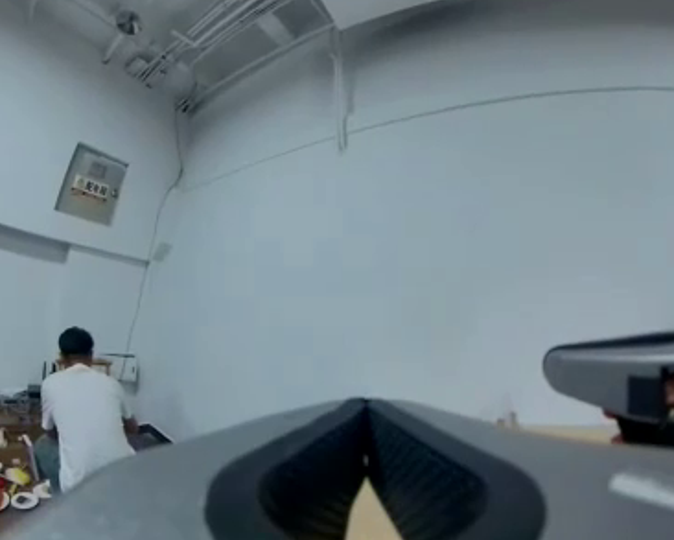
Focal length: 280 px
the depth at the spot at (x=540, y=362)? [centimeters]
79.5
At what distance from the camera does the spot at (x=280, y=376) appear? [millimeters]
1295
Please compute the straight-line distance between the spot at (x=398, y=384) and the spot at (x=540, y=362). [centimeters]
52.7
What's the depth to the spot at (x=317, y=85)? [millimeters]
1556
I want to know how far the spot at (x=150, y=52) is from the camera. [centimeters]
154.5
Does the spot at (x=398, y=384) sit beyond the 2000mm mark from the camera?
No
